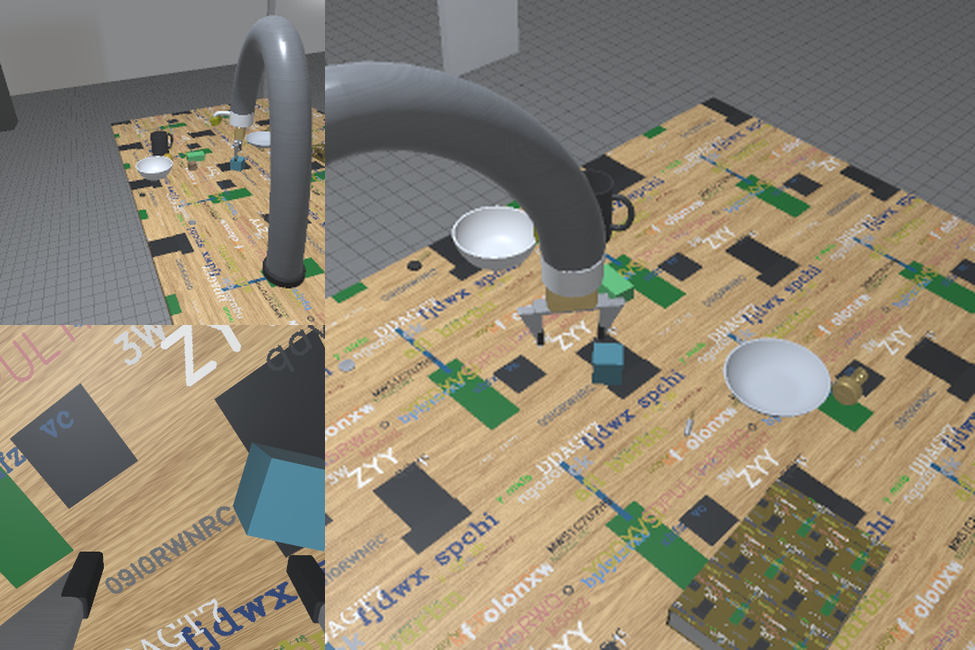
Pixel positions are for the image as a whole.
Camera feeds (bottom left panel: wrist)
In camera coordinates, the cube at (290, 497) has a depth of 15.9 cm.
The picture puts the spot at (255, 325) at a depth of 17.3 cm.
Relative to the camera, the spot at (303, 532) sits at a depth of 16.4 cm.
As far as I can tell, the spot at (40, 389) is 18.5 cm from the camera.
